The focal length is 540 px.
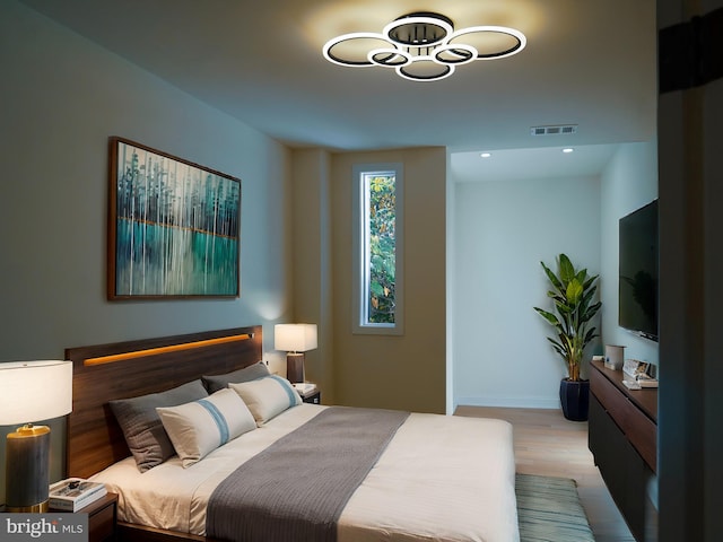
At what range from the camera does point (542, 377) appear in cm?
650

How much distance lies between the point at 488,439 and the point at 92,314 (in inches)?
89.4

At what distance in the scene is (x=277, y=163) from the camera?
476cm

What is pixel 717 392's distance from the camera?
42 cm

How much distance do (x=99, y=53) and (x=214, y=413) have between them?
198 cm

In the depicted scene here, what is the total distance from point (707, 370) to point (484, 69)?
2939 millimetres

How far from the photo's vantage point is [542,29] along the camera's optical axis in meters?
2.58

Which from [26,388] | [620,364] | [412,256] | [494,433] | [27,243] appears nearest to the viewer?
[26,388]

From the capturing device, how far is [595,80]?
3.22 metres

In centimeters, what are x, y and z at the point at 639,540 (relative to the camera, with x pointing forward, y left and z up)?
(286, -147, -142)

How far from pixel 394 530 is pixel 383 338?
299cm

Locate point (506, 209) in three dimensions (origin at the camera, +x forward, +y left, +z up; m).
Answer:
(6.63, -1.77, 0.75)

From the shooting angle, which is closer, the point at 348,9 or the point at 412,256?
the point at 348,9

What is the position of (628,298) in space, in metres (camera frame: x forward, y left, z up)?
(4.18, -2.06, -0.21)

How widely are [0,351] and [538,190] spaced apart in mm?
5778

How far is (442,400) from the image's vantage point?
4844mm

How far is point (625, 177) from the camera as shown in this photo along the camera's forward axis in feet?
16.2

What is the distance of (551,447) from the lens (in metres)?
4.94

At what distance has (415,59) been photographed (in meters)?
2.76

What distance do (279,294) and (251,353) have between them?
0.75 metres

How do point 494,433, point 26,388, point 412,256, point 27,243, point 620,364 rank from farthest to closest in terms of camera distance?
1. point 412,256
2. point 620,364
3. point 494,433
4. point 27,243
5. point 26,388

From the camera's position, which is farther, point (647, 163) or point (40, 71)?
point (647, 163)

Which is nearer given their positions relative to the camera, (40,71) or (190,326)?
(40,71)
